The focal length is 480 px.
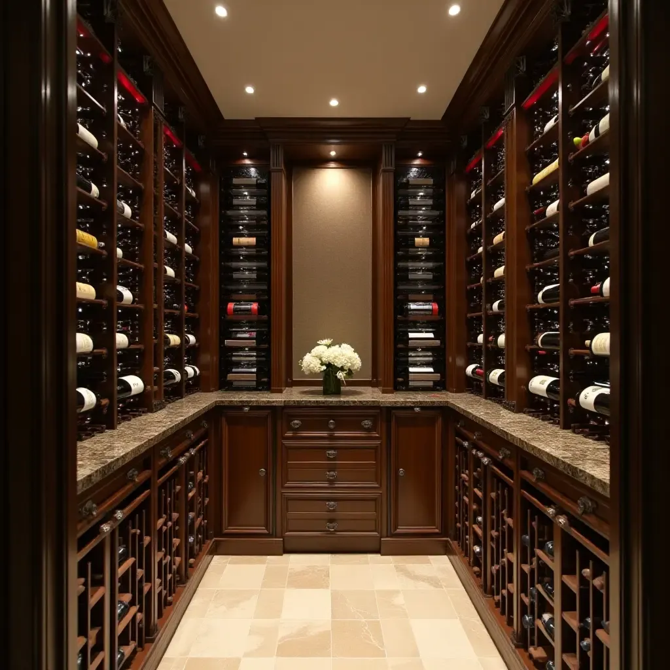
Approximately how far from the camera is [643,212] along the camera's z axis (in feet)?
3.32

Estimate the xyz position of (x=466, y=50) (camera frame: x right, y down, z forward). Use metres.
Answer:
(0.76, -1.64, 2.75)

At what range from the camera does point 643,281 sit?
3.33ft

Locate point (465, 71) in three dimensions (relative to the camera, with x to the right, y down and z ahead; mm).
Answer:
(817, -1648, 2975)

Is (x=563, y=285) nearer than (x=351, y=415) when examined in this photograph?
Yes

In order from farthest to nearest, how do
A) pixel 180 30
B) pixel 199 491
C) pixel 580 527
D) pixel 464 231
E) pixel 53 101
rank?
1. pixel 464 231
2. pixel 199 491
3. pixel 180 30
4. pixel 580 527
5. pixel 53 101

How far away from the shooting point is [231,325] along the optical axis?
388 cm

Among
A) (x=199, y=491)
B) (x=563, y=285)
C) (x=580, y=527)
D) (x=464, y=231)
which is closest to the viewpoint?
(x=580, y=527)

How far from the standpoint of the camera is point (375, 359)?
3967 millimetres

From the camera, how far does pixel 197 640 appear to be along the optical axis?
2359 millimetres

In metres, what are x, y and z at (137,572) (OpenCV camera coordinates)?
(-0.82, 0.98, 1.97)

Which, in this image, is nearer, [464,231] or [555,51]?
[555,51]

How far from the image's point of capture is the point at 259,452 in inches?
133

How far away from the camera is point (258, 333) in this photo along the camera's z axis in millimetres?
3838

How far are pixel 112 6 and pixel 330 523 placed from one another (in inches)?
127

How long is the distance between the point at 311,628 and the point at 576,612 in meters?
1.41

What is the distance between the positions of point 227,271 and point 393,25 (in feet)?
6.93

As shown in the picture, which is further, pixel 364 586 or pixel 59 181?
pixel 364 586

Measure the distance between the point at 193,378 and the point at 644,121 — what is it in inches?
127

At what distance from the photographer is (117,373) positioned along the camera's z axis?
229 cm

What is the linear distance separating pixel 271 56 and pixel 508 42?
1.32m

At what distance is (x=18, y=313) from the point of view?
3.31ft

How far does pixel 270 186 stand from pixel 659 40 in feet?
10.2
